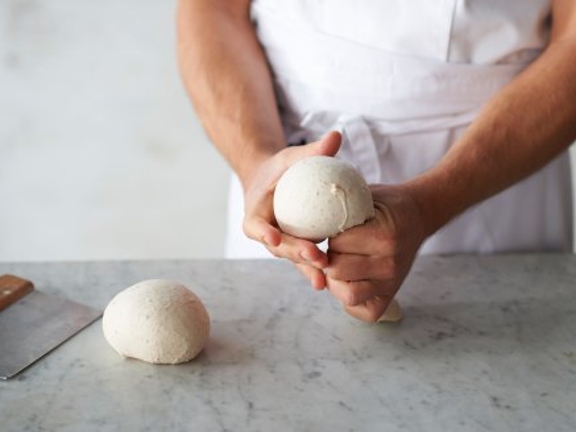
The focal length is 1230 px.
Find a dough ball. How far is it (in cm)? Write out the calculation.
Position in the image: (157, 323)
Opposite edges: (103, 318), (208, 327)
Span in pixels = sqrt((208 - 103)**2 + (327 - 318)**2) = 105 px
Real span ~ 10.3 cm
Distance from the camera = focal length * real span / span in pixels = 1230 * 10.3 / 105 = 120.7 cm
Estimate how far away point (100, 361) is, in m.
1.20
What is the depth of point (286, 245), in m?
1.18
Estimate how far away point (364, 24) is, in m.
1.39
